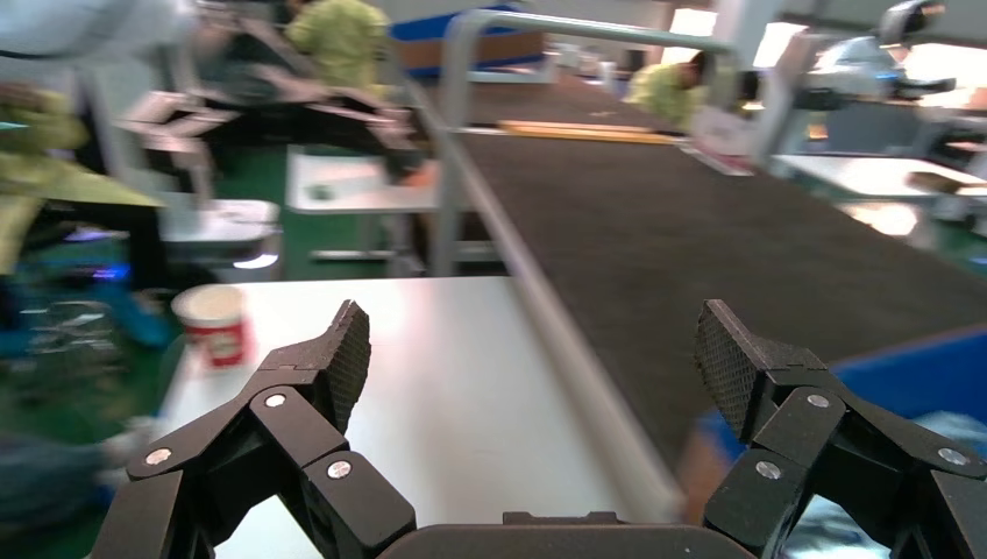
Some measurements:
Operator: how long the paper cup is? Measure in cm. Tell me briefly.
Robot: Roughly 12.4 cm at its longest.
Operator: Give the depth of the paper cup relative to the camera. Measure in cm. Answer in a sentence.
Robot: That's 72.5 cm.
